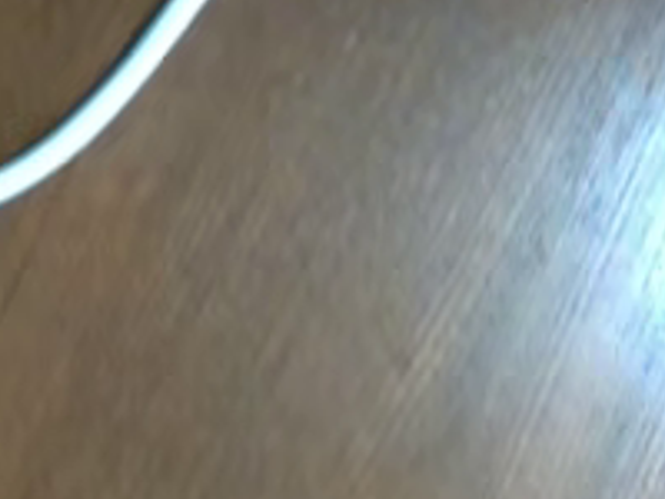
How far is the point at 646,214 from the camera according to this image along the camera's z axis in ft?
1.067

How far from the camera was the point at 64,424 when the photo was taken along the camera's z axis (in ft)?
0.946

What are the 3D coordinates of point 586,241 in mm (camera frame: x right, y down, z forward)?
(66, -1, 321)

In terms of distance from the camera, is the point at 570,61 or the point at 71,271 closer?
the point at 71,271

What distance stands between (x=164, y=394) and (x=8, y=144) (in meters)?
0.082

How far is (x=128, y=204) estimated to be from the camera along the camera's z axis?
0.976 ft

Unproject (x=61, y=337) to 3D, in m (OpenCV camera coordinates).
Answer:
(-0.074, 0.024, 0.290)

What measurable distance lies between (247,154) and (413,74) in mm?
50

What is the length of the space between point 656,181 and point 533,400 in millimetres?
68

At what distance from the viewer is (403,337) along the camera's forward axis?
12.16 inches

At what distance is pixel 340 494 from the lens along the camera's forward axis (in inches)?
11.87

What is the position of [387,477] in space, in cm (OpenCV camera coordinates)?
(1.4, 6.2, 30.4)

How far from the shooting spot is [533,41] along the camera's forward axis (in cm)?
32.4

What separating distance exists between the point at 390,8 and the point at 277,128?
45 mm

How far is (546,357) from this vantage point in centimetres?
31.6

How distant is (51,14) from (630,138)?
0.162 m

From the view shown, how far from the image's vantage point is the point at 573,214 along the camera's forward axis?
12.65 inches

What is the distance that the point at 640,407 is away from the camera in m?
0.319
